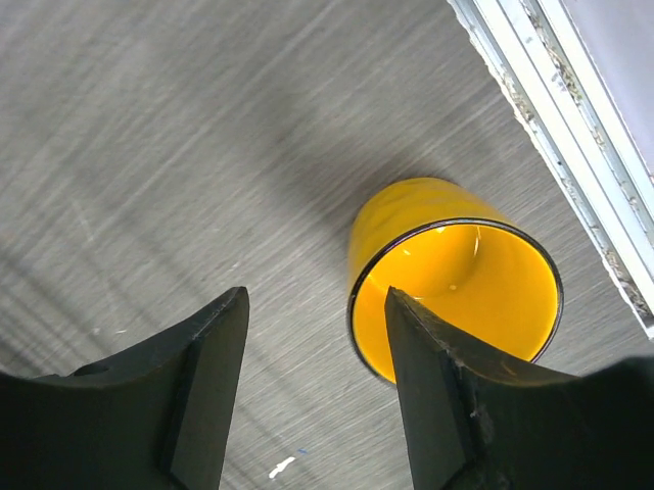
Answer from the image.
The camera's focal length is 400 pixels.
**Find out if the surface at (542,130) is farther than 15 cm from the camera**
yes

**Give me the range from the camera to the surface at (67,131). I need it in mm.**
About 224 mm from the camera.

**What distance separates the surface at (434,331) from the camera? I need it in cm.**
I'd estimate 10.0 cm.

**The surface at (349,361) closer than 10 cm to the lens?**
no

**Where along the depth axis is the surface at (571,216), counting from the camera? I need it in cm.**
The depth is 23.5 cm.

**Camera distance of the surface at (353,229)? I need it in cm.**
Maybe 22.6 cm.

